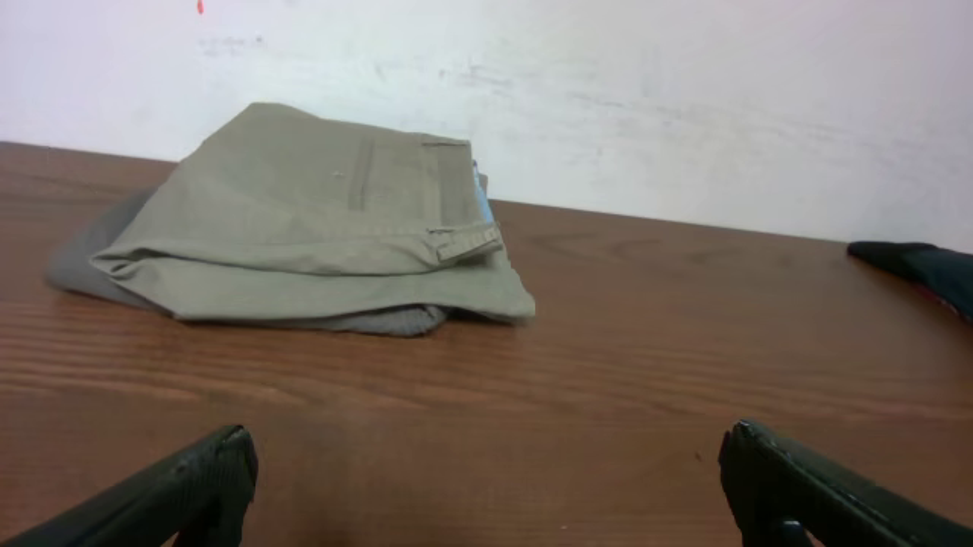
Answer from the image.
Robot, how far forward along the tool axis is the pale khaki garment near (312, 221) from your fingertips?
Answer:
Along the tool axis, the pale khaki garment near (312, 221) sits beyond the tool tip by 288 millimetres.
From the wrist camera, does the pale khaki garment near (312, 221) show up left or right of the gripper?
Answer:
Horizontally, the pale khaki garment near (312, 221) is offset from the gripper to the left.
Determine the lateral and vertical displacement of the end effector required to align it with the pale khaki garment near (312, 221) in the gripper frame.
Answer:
The in-plane displacement from the gripper axis to the pale khaki garment near (312, 221) amounts to 137 millimetres left and 58 millimetres down.
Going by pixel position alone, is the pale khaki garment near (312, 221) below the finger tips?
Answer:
No.
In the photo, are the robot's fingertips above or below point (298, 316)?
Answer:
In the photo, the robot's fingertips are below point (298, 316).
